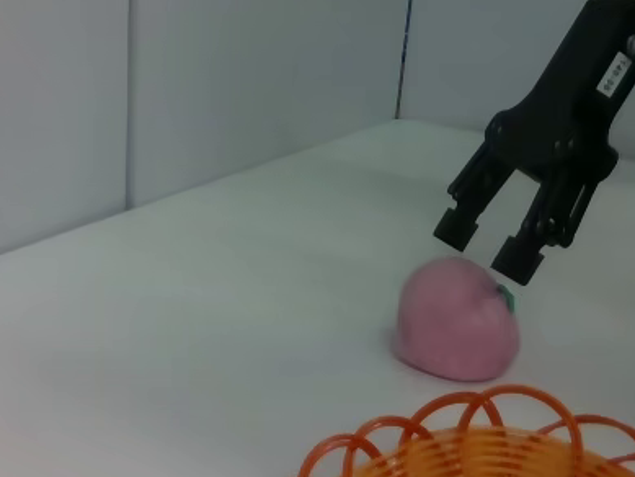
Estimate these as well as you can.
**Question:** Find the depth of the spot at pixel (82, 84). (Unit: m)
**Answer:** Along the camera's viewing axis, the spot at pixel (82, 84) is 0.594 m out.

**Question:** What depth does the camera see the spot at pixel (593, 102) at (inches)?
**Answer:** The distance between the lens and the spot at pixel (593, 102) is 18.0 in.

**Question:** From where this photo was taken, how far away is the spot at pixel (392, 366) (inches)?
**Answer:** The z-distance from the camera to the spot at pixel (392, 366) is 19.4 in.

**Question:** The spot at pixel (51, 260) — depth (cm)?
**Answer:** Along the camera's viewing axis, the spot at pixel (51, 260) is 57.9 cm out.

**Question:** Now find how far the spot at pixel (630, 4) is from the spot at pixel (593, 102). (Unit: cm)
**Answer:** The vector from the spot at pixel (593, 102) to the spot at pixel (630, 4) has a length of 4.7 cm.

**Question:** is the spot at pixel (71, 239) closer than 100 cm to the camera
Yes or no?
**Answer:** Yes.

